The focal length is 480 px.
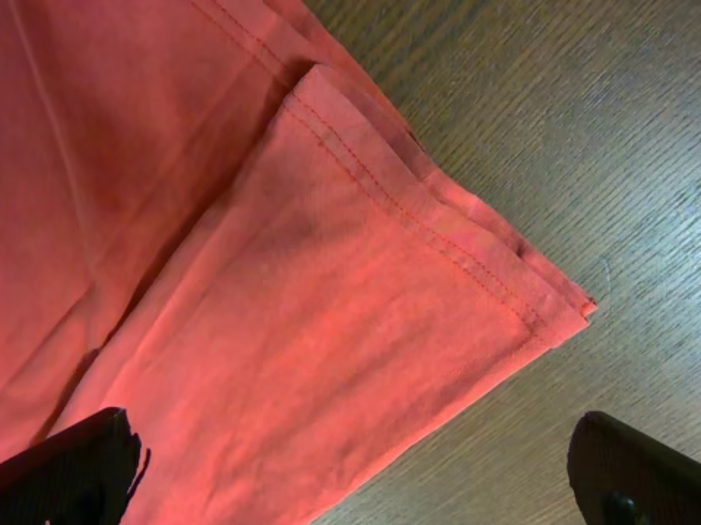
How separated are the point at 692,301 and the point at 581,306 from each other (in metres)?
0.04

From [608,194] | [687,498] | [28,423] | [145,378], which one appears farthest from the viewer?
[28,423]

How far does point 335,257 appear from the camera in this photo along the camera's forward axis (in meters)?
0.20

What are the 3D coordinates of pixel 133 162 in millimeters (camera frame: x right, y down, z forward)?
(-93, -43, 203)

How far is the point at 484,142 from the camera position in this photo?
0.18m

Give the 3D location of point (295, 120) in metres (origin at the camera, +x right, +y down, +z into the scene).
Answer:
(-0.021, -0.054, 0.180)

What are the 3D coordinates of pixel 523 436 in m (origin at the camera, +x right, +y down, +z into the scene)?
(0.081, 0.082, 0.221)

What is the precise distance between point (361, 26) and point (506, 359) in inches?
5.87

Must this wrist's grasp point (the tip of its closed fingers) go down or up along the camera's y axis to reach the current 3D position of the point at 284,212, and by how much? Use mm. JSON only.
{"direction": "up", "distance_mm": 55}

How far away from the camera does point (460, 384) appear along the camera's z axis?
21.5 cm

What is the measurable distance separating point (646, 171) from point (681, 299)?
5.7cm

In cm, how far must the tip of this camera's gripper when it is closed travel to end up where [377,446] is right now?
14.8

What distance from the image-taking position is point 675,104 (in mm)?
169

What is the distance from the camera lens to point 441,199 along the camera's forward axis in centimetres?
19.2

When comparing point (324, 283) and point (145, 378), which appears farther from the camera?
point (145, 378)

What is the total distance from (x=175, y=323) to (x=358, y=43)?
0.15 meters

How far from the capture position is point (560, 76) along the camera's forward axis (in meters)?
0.17

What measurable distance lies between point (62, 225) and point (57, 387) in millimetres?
91

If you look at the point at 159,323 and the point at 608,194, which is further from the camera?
the point at 159,323

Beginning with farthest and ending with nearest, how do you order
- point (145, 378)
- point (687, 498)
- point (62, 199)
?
point (145, 378) > point (62, 199) > point (687, 498)

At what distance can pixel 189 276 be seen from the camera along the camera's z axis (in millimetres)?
210

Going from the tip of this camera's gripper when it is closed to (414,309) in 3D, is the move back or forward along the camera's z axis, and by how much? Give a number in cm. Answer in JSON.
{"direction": "forward", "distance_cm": 11.1}

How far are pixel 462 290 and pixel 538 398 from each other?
0.06 m

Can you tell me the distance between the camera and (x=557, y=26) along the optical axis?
6.56 inches

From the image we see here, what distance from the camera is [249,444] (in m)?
0.24

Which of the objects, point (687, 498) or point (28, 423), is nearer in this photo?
point (687, 498)

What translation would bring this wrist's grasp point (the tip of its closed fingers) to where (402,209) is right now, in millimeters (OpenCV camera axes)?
(21, -56, 100)
